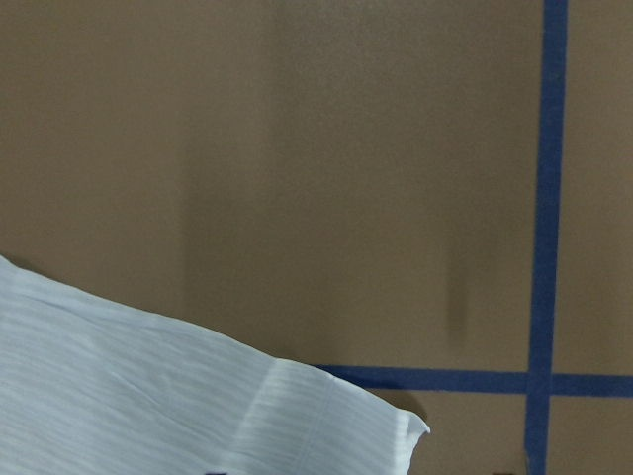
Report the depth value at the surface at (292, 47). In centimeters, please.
20.0

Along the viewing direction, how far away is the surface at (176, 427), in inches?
8.3

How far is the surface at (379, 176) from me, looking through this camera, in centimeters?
20.1

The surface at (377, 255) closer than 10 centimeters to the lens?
nope

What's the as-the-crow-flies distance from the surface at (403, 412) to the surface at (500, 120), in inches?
5.2

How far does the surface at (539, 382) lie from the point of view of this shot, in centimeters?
20.0

